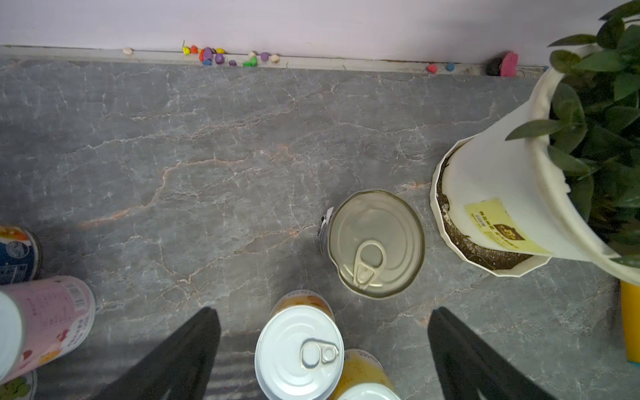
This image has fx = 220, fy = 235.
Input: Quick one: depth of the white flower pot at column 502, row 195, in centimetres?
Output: 19.3 centimeters.
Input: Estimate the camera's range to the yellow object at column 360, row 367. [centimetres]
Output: 21.0 centimeters.
